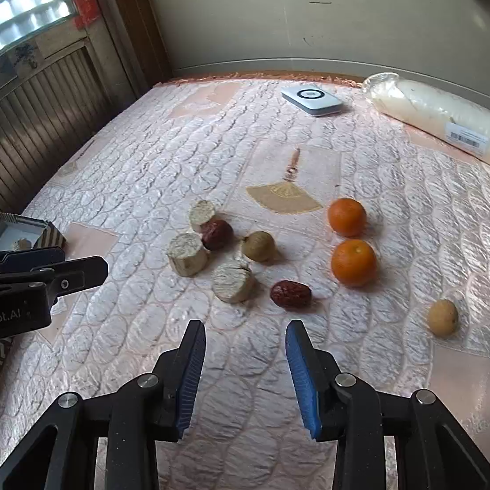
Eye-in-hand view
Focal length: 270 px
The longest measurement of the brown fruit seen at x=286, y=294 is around 0.028 meters.
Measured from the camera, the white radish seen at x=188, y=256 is 0.210 meters away.
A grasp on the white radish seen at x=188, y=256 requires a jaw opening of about 0.030 meters.
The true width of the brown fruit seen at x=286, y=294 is 0.019 meters.
